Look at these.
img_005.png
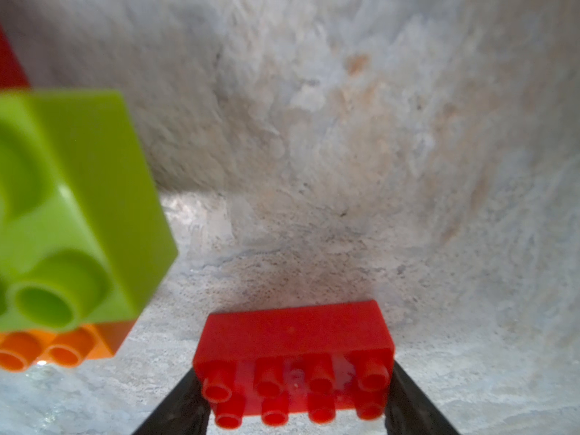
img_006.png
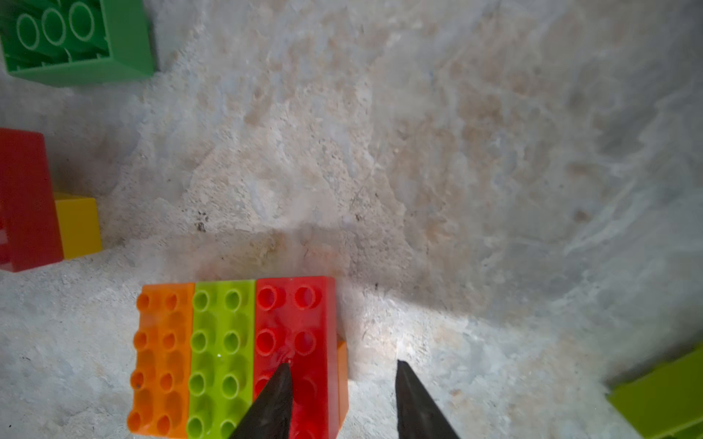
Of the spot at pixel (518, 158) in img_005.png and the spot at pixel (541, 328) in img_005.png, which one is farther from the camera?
the spot at pixel (541, 328) in img_005.png
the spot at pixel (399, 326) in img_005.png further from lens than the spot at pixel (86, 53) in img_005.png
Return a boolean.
true
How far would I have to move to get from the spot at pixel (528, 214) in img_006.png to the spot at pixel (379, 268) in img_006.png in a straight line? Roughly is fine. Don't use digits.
seven centimetres
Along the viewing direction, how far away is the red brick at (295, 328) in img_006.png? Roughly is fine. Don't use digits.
ten centimetres
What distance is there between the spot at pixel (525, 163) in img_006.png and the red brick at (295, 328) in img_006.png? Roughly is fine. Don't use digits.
twelve centimetres
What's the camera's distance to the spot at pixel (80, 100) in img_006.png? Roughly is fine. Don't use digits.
fourteen centimetres
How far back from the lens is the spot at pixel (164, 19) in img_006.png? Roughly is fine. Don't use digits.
twelve centimetres
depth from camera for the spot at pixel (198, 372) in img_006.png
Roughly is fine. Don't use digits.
eleven centimetres
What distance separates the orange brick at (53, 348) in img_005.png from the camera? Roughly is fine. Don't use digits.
seven centimetres
